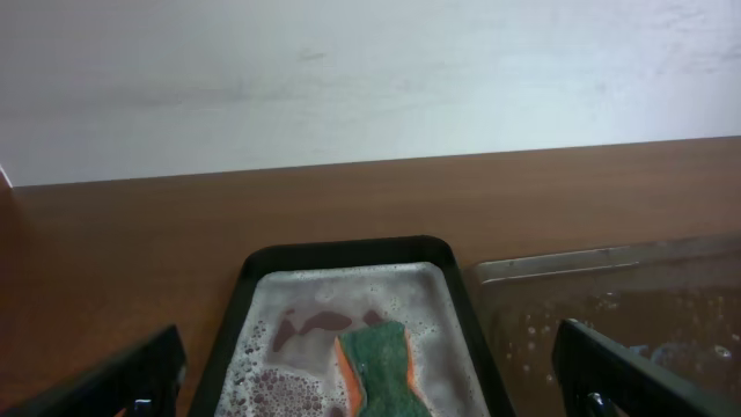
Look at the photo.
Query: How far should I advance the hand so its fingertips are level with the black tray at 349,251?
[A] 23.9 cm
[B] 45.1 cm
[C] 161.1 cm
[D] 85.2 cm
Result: A
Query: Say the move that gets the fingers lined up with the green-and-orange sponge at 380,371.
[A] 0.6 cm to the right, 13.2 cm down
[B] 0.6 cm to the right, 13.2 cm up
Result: A
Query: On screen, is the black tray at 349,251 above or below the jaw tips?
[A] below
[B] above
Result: B
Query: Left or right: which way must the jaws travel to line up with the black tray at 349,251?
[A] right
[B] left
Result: B
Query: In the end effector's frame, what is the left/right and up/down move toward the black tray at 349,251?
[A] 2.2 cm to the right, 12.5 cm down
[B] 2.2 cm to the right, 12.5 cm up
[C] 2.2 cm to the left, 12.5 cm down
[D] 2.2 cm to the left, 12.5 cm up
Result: C
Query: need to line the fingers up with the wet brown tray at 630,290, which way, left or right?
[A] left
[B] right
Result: B
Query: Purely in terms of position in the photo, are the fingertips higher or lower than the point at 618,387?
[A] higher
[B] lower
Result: A
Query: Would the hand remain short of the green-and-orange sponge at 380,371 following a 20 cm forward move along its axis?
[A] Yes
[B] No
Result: B
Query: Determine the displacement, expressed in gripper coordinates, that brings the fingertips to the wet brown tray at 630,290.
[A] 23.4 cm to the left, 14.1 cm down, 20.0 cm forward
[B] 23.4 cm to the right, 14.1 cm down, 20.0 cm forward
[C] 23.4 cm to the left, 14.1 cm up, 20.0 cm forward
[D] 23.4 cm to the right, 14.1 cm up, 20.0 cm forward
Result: B
